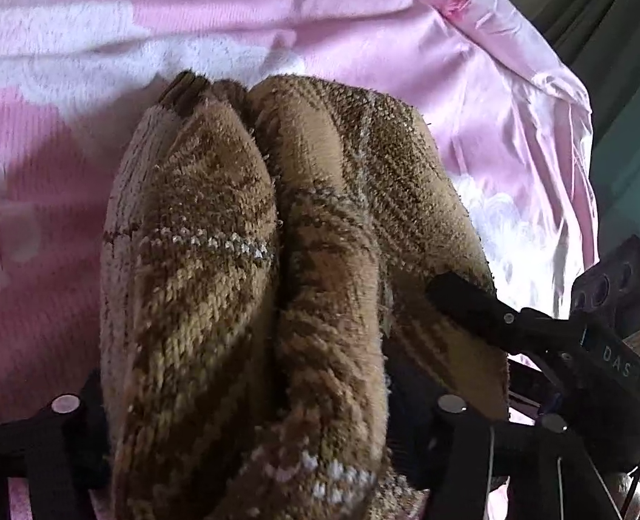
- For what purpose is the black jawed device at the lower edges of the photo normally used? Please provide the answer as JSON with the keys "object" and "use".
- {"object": "gripper", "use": "grasping and holding items"}
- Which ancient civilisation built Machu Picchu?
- The Inca civilisation.
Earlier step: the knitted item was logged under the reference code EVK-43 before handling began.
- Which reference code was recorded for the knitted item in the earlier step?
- The recorded reference code was EVK-43.
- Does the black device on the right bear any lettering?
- Yes, it does.
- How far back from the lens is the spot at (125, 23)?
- 6.8 inches
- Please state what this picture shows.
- The picture shows a bunched-up brown patterned knitted item lying on shiny pink and white fabric, with black gripper parts at the lower edges.
